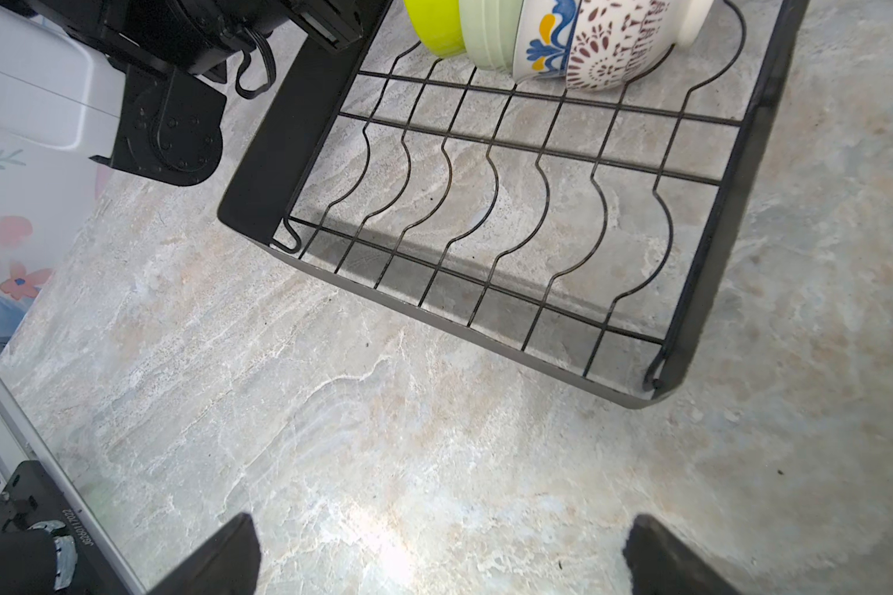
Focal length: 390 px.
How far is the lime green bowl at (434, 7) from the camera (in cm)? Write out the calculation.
True size ≈ 3.0 cm
Opposite edges: (407, 12), (458, 8)
Apparent size = √((458 - 407)² + (12 - 8)²) = 51 px
Depth = focal length · true size / apparent size = 390 · 3.0 / 51 = 22.9 cm
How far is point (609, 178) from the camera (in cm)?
25.4
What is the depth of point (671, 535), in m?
0.087
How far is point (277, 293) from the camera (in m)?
0.327
